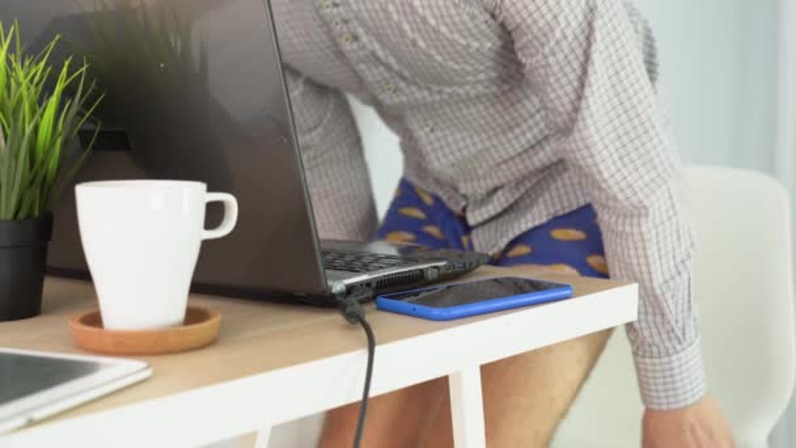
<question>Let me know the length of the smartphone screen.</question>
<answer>5.2 inches</answer>
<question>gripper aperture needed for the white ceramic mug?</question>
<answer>3.2 inches</answer>
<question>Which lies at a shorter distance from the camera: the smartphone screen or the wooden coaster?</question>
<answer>the wooden coaster</answer>
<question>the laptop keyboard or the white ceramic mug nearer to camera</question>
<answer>the white ceramic mug</answer>
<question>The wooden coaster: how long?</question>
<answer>3.8 inches</answer>
